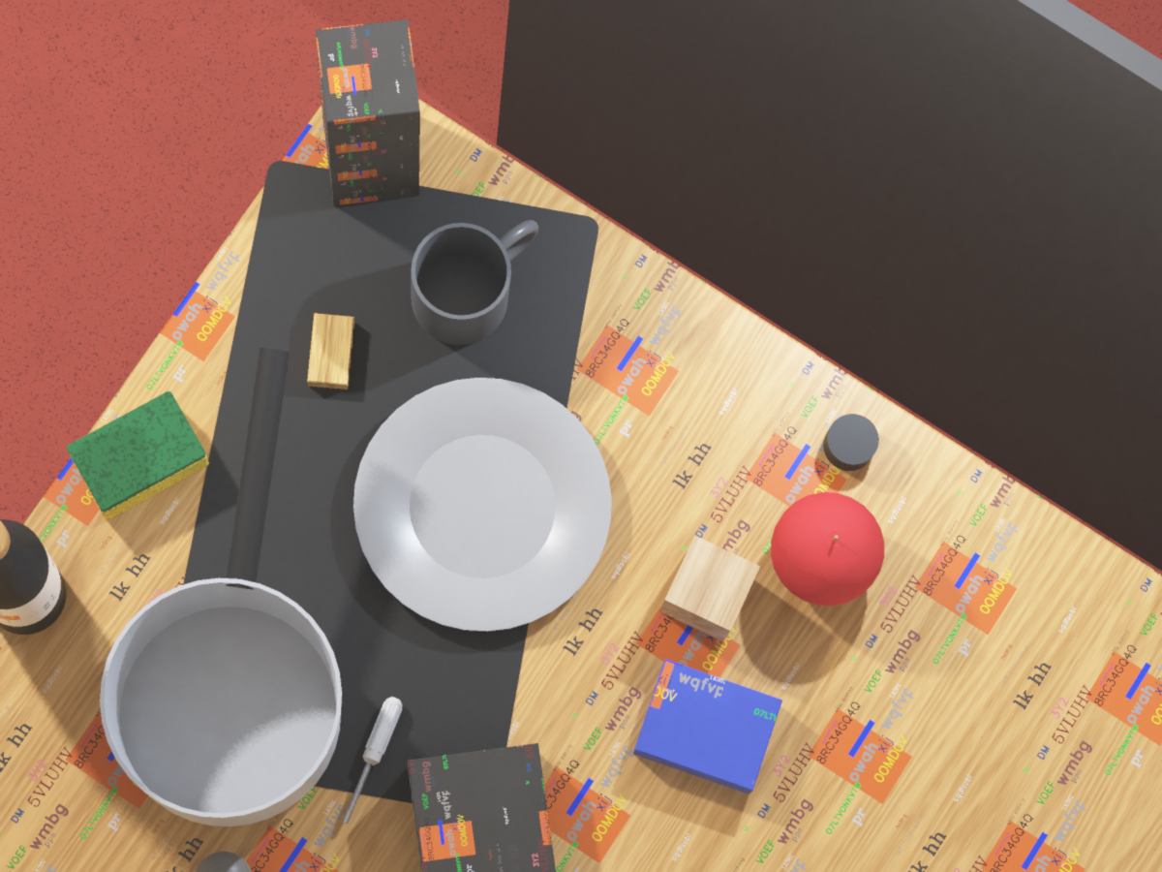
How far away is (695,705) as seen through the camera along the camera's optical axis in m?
2.292

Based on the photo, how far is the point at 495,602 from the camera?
7.597 ft

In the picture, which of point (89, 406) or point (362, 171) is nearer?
point (362, 171)

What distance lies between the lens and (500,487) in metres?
2.342

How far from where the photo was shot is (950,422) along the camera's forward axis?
3276 millimetres

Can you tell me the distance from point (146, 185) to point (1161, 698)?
1412mm

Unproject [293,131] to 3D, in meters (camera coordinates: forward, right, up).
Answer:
(3.348, -0.308, 0.326)

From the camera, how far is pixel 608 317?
238.0cm

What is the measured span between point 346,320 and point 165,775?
365mm

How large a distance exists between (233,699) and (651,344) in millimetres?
413

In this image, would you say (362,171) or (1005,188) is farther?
(1005,188)

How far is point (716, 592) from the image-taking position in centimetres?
228.4

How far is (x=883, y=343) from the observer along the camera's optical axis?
10.409 ft

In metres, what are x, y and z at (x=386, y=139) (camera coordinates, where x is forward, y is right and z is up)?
(2.243, -0.139, 0.213)

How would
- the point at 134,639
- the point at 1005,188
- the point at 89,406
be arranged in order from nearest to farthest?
the point at 134,639 → the point at 1005,188 → the point at 89,406

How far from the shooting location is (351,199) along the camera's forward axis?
2.375 m

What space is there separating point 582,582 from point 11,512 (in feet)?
3.605
